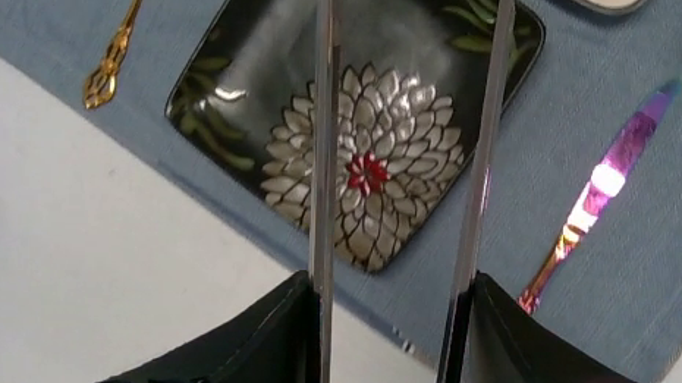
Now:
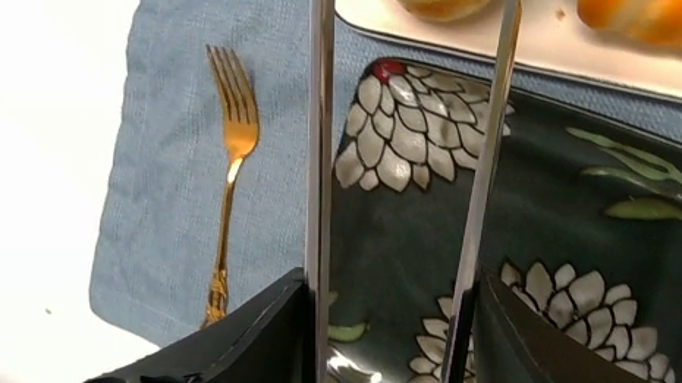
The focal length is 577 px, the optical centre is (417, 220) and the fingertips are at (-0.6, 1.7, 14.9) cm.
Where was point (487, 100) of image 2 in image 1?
out of view
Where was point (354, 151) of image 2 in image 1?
out of view
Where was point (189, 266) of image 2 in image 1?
[97, 19]
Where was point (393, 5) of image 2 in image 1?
out of view
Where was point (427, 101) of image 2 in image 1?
out of view
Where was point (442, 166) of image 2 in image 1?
out of view
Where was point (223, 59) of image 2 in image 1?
out of view
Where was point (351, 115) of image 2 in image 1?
out of view
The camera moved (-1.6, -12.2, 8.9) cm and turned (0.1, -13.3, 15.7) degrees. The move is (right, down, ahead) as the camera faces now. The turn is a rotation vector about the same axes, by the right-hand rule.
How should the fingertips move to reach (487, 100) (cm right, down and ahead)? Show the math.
Same point in image 1: out of view, so can't triangulate
Depth by eye ≈ 26.9 cm
Right of the camera = (x − centre x) × depth / focal length = (487 − 417) × 26.9 / 577 = 3.3 cm
Down from the camera = (y − centre y) × depth / focal length = (100 − 220) × 26.9 / 577 = -5.6 cm
Offset = (right, down, depth) − fingertips = (3.3, -5.6, 26.9) − (-0.6, 1.7, 14.9) = (3.9, -7.3, 12.0) cm
Is that point where the fingertips would close? no
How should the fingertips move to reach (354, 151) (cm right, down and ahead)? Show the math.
Same point in image 1: out of view, so can't triangulate
Depth by eye ≈ 29.9 cm
Right of the camera = (x − centre x) × depth / focal length = (354 − 417) × 29.9 / 577 = -3.3 cm
Down from the camera = (y − centre y) × depth / focal length = (151 − 220) × 29.9 / 577 = -3.6 cm
Offset = (right, down, depth) − fingertips = (-3.3, -3.6, 29.9) − (-0.6, 1.7, 14.9) = (-2.7, -5.3, 15.0) cm
Is that point where the fingertips would close? no
